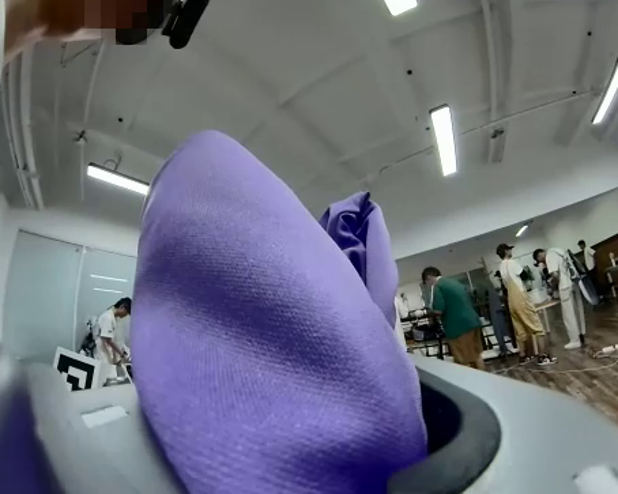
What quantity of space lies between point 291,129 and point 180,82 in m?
1.521

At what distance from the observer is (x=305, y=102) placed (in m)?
2.271

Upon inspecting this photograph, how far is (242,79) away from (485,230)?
4.132 meters

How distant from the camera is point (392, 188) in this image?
13.004 ft

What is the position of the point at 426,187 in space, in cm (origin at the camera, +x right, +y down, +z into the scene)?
(226.7, -118.2, 350.1)

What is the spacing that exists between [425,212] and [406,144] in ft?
4.382

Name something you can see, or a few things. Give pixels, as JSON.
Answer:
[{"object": "fabric", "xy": [268, 372]}]

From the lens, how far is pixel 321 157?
3.163 metres

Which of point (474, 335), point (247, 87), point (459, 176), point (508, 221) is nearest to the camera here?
point (474, 335)

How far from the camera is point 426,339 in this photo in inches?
81.83

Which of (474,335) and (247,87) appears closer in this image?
(474,335)

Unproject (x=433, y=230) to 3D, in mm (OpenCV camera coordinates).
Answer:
(2247, -298, 3297)

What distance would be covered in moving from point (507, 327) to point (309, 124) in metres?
4.047

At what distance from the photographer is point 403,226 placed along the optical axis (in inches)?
145.03

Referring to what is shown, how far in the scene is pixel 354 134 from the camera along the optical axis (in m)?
2.745

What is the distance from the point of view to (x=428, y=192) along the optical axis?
3473 mm

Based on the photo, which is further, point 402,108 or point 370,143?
point 370,143

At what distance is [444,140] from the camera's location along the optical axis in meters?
1.749
